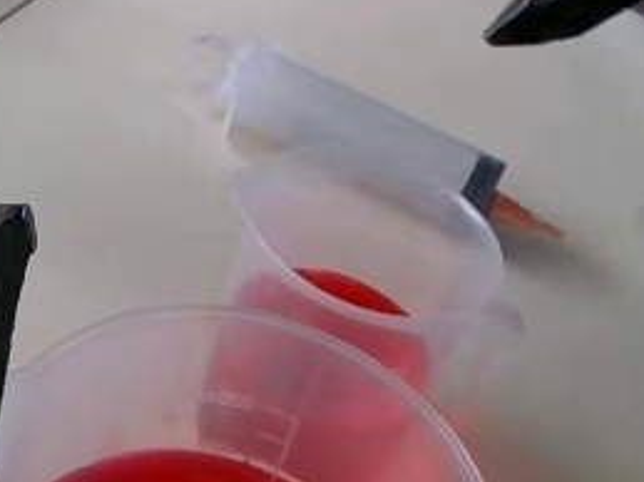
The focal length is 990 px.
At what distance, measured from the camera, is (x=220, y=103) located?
0.456m

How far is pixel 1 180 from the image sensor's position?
14.47 inches

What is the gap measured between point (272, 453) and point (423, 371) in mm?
70

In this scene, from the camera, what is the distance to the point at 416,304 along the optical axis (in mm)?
303

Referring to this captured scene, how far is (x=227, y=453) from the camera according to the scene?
0.724 ft

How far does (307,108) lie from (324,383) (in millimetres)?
250

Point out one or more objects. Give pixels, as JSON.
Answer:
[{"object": "smaller cup", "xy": [361, 294]}]

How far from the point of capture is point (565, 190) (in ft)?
1.596

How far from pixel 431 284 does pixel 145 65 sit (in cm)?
22.4

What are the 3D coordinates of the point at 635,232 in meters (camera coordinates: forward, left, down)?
(0.475, -0.148, -0.004)

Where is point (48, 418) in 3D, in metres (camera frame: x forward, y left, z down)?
(0.188, 0.052, 0.034)

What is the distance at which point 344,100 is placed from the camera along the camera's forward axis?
1.454 feet

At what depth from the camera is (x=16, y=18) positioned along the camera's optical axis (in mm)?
461

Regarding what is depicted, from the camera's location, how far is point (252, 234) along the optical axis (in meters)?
0.279
